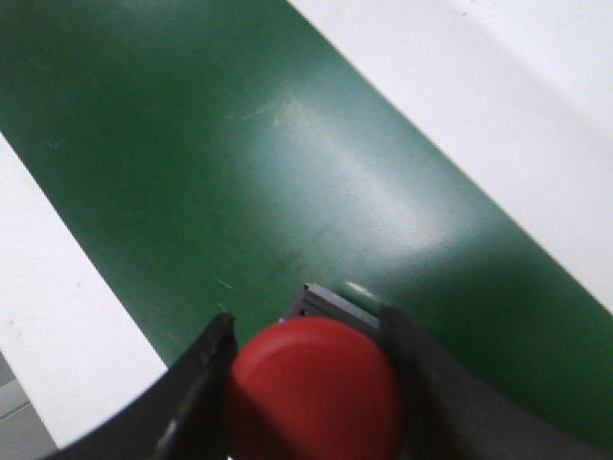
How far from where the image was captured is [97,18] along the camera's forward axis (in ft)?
0.791

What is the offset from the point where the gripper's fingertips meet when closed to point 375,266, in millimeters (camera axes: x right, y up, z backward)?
(26, 12, -75)

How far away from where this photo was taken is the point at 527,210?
245 mm

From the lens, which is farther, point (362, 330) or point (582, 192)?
point (582, 192)

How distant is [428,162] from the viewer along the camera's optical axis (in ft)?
0.623

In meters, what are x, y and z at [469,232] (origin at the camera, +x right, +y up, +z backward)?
(0.064, -0.005, -0.183)

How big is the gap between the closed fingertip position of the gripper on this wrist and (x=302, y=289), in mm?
59

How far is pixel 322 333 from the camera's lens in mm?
95

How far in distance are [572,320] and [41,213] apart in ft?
1.034

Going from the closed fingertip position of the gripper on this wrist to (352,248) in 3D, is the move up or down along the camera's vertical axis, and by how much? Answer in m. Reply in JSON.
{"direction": "up", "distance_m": 0.020}

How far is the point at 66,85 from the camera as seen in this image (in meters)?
0.241

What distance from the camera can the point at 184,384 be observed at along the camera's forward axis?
0.081 metres

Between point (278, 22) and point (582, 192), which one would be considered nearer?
point (278, 22)

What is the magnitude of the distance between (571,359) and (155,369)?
0.224m

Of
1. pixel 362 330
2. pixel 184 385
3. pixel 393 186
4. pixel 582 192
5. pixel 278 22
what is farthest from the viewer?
pixel 582 192

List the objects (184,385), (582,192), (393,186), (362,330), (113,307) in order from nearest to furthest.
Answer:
(184,385), (362,330), (393,186), (582,192), (113,307)

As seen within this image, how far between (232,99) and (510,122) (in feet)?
0.482

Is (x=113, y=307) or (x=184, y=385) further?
(x=113, y=307)

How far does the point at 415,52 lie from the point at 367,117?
9.5 cm

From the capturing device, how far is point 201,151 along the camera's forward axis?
0.714 feet

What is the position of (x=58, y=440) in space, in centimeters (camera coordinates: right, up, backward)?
(-15.4, -13.9, -29.9)

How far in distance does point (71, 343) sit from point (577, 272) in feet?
0.975

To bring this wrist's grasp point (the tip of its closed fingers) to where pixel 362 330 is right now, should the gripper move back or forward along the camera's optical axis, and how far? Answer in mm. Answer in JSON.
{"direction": "forward", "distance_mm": 50}

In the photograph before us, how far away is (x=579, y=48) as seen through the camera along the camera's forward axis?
0.247m

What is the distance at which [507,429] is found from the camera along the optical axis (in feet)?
0.214

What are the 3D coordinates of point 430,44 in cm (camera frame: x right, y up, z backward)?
(7.1, 9.8, -26.7)

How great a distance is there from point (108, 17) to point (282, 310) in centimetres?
17.0
